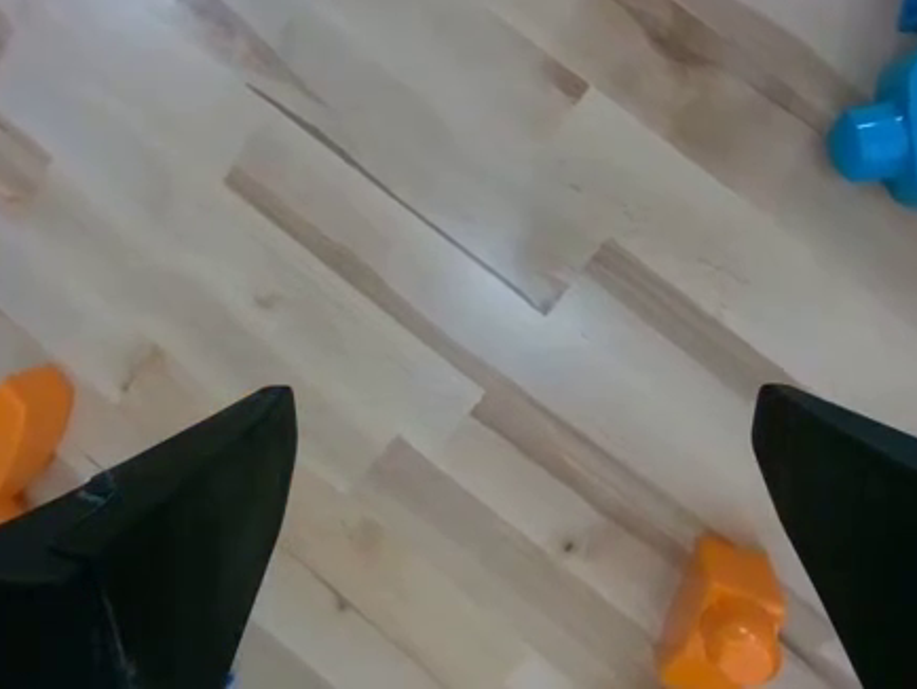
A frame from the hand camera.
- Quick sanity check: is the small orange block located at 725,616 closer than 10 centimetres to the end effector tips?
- no
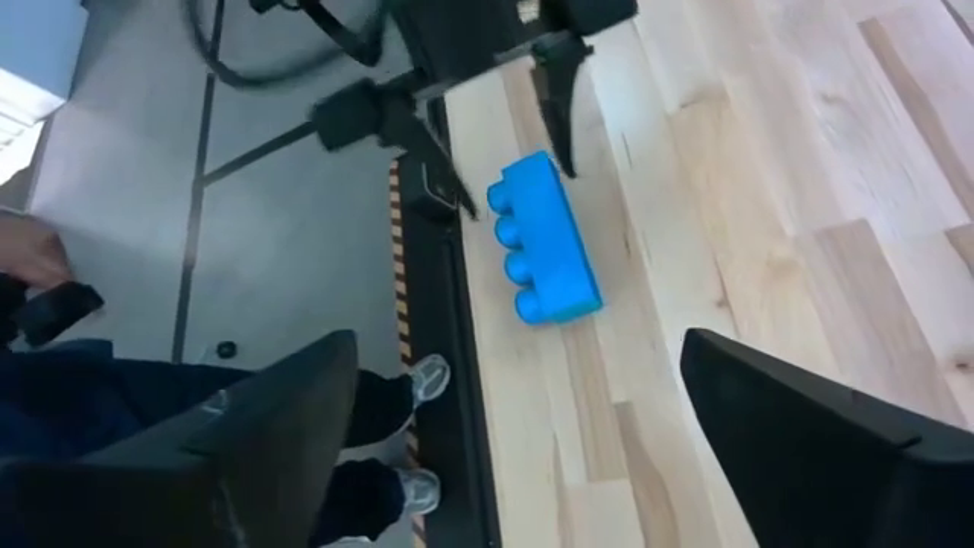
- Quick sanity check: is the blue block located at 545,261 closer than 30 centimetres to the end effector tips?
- yes
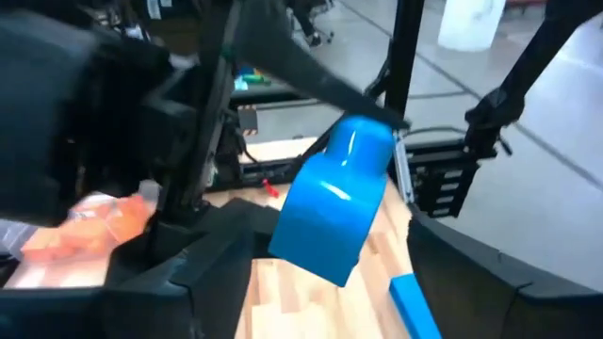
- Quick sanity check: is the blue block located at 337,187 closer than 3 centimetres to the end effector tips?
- yes
